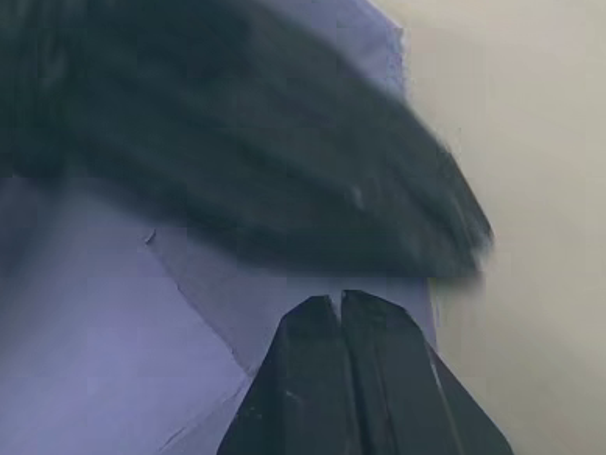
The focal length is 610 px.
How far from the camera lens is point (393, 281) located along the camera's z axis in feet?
0.313

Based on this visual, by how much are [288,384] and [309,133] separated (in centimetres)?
4.2

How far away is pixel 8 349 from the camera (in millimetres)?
93

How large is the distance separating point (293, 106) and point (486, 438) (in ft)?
0.181

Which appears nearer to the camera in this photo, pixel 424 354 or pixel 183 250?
pixel 424 354

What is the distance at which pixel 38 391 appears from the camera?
9.0 centimetres

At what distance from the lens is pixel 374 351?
7.4 centimetres

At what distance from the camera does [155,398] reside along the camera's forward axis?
0.296ft

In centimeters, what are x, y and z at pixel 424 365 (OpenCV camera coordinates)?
(1.4, 1.6, 7.0)

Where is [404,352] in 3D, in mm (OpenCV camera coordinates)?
(12, 15, 73)

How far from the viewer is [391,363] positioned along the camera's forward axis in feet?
0.233

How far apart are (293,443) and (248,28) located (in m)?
0.065

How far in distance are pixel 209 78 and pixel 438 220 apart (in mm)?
41

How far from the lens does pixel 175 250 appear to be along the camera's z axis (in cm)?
10.2

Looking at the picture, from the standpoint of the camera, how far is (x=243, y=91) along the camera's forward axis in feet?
0.308

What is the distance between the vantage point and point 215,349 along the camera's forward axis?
9.4 cm

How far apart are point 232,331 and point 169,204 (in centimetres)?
2.2

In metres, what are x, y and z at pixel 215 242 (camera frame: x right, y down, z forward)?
(-0.015, 0.003, 0.105)

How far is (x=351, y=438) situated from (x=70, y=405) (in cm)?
4.7
